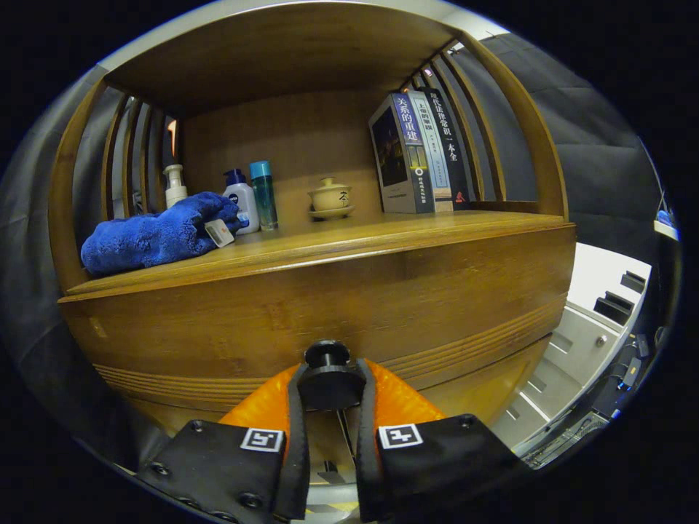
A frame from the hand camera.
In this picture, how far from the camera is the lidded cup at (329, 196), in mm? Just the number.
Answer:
406
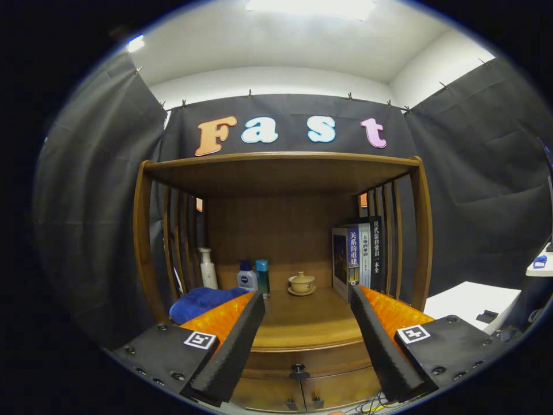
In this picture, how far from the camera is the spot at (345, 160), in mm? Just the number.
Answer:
314
